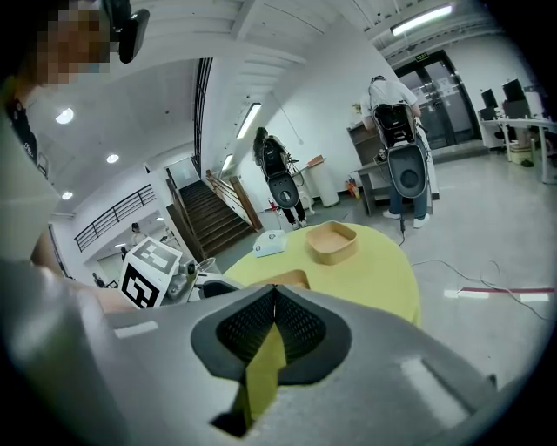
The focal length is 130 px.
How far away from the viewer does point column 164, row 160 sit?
about 16.2 feet
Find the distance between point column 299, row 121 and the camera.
about 6.9 feet
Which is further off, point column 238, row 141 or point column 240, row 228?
point column 238, row 141
